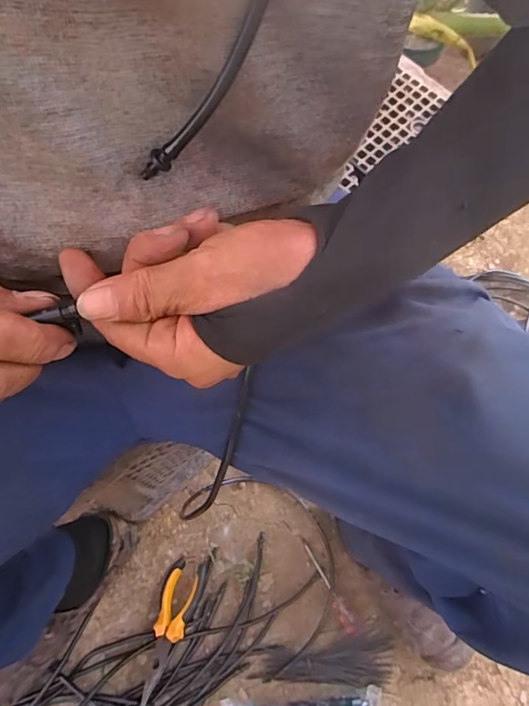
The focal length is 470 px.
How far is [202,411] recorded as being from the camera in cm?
32.2

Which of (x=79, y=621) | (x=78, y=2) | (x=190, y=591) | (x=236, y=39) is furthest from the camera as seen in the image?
(x=190, y=591)

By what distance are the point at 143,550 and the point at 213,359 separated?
55.0 cm

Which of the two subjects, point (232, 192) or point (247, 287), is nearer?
point (247, 287)

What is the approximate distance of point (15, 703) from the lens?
0.56 metres

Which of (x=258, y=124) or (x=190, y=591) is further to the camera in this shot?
(x=190, y=591)

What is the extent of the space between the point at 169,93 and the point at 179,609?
622 mm

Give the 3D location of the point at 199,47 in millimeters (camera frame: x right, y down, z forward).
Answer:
(-25, -116, 179)

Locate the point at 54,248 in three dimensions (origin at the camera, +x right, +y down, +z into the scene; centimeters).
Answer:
(-9.8, -4.9, 22.2)

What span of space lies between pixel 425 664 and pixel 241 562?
0.27 metres

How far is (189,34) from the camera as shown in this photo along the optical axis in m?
0.17

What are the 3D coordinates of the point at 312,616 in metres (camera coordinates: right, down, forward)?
(0.064, 0.354, 0.635)

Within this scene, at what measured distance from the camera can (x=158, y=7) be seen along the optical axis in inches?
6.45

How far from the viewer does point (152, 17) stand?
0.546 ft

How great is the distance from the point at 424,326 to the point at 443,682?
566 millimetres

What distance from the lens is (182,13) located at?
167 millimetres

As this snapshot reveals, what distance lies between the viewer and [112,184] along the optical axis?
0.695 ft

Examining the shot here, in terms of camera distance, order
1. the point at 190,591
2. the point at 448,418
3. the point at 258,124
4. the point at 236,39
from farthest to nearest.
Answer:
the point at 190,591, the point at 448,418, the point at 258,124, the point at 236,39

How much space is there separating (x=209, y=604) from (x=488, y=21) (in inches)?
27.92

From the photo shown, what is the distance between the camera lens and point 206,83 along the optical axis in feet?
0.64

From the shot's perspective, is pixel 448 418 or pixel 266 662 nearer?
pixel 448 418

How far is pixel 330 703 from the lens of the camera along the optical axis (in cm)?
56.8

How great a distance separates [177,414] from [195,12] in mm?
231
